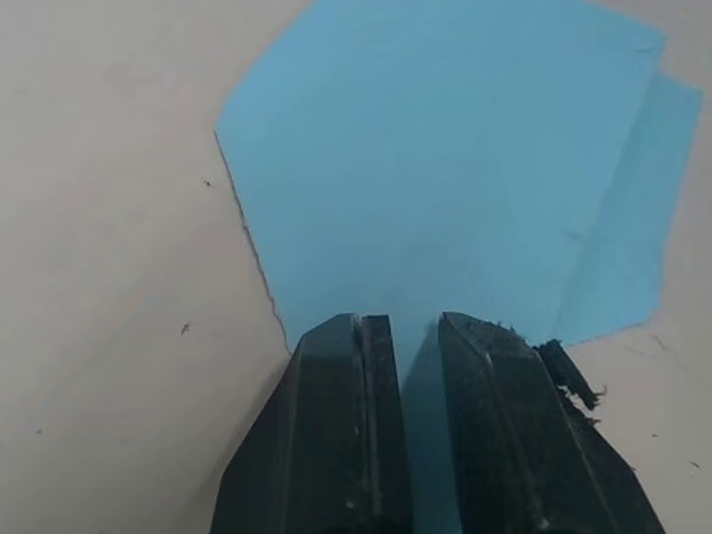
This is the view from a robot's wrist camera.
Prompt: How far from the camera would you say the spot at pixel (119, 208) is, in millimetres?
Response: 113 millimetres

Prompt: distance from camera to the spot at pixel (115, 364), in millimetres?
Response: 98 millimetres

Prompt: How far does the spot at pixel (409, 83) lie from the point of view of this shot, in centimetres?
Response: 13.0 centimetres

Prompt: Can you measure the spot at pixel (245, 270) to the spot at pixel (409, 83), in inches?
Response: 2.1 inches

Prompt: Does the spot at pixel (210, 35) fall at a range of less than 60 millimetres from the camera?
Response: No

